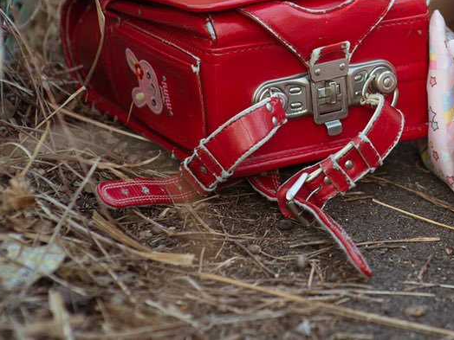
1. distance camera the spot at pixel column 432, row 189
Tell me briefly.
The camera is 47.6 cm from the spot at pixel column 432, row 189.
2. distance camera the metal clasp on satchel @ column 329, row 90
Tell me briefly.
The camera is 45.4 cm from the metal clasp on satchel @ column 329, row 90.
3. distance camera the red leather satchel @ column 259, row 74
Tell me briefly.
The camera is 44.1 cm from the red leather satchel @ column 259, row 74.
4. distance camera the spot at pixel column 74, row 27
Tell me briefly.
The camera is 50.2 cm from the spot at pixel column 74, row 27.
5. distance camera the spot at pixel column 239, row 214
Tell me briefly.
The camera is 45.1 cm from the spot at pixel column 239, row 214.
